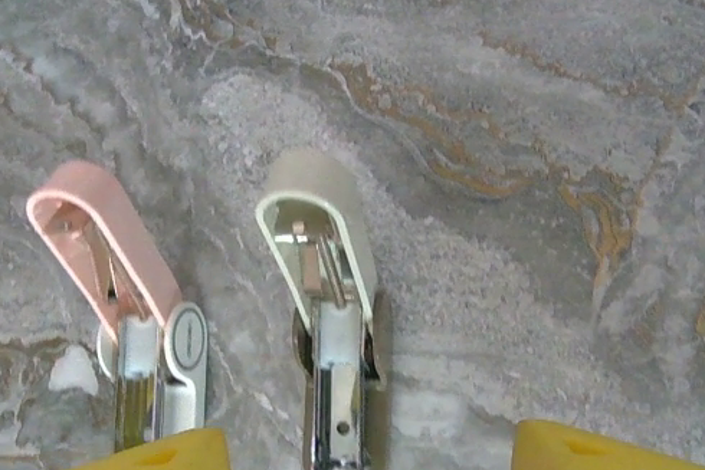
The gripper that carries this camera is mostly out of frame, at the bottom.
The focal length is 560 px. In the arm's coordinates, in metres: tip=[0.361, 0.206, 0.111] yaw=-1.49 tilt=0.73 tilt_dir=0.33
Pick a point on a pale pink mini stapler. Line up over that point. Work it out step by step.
Pale pink mini stapler: pixel (153, 335)
Going straight down, the gripper lands at: (434, 420)
Offset right in the picture ~ -0.088 m
Offset up in the picture ~ 0.028 m
Picture right, in the arm's axes = (cos(yaw), sin(yaw)) = (cos(-1.49), sin(-1.49)) = (0.081, -0.997)
Picture up, in the arm's axes = (-sin(yaw), cos(yaw)) = (0.997, 0.081)
Move = offset right * picture right + offset up * picture up = -0.088 * (0.081, -0.997) + 0.028 * (0.997, 0.081) = (0.021, 0.090) m
Goal = tip + move = (0.361, 0.206) + (0.021, 0.090) = (0.382, 0.296) m
Distance to move = sqrt(0.021**2 + 0.090**2) = 0.092 m
Already lined up (within 0.02 m)? 0.092 >= 0.02, so no
